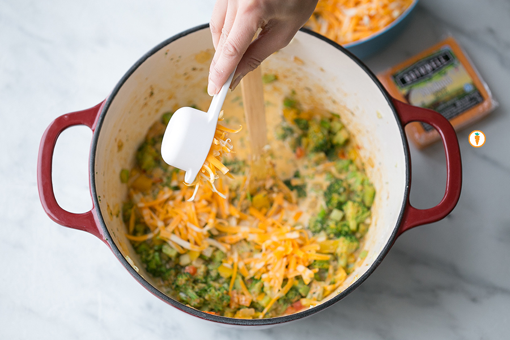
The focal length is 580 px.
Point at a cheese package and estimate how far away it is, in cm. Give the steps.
Pixel: (440, 89)
Edges: (378, 74), (496, 105)
Span in pixels = √((496 − 378)² + (105 − 74)²) = 122 px
Physical span ≈ 11.3 cm
Distance from the camera = focal length × physical span / span in pixels = 580 × 11.3 / 122 = 53.7 cm
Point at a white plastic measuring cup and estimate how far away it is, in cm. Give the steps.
Pixel: (192, 135)
Edges: (174, 166), (234, 69)
Span in pixels = √((234 − 174)² + (166 − 69)²) = 114 px
Physical span ≈ 8.0 cm
Distance from the camera = focal length × physical span / span in pixels = 580 × 8.0 / 114 = 40.7 cm
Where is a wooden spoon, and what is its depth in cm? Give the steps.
Pixel: (255, 121)
Edges: (252, 71), (259, 179)
Span in pixels = √((259 − 252)² + (179 − 71)²) = 108 px
Physical span ≈ 8.9 cm
Distance from the camera = focal length × physical span / span in pixels = 580 × 8.9 / 108 = 47.8 cm
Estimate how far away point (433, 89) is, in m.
0.535
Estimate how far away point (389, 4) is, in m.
0.527
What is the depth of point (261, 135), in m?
0.491
